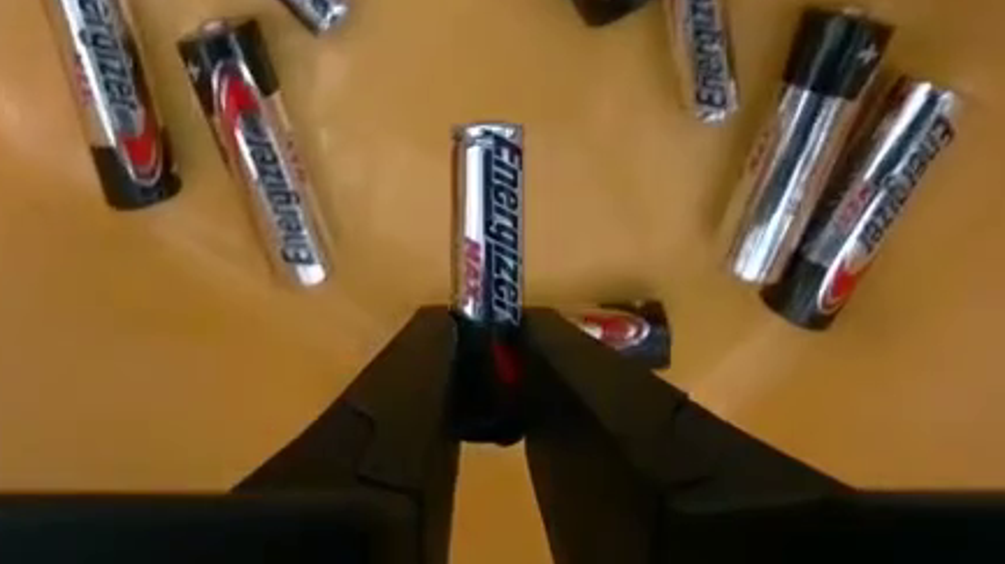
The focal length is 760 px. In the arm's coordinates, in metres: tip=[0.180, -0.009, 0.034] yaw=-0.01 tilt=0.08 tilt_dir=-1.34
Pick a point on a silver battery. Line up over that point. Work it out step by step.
Silver battery: at (486, 219)
Spot straight below the gripper: (486, 345)
Error right in the image ≈ -0.001 m
Error up in the image ≈ 0.021 m
Image right, in the arm's axes = (cos(yaw), sin(yaw)) = (cos(-0.01), sin(-0.01)) = (1.000, -0.010)
Image up, in the arm's axes = (-sin(yaw), cos(yaw)) = (0.010, 1.000)
Move = error right × image right + error up × image up = -0.001 × (1.000, -0.010) + 0.021 × (0.010, 1.000) = (-0.001, 0.021) m
New position = tip + move = (0.180, -0.009) + (-0.001, 0.021) = (0.179, 0.012) m
Distance to move = √((-0.001)² + 0.021²) = 0.021 m
Lined up already (within 0.02 m)? 0.021 ≥ 0.02, so no
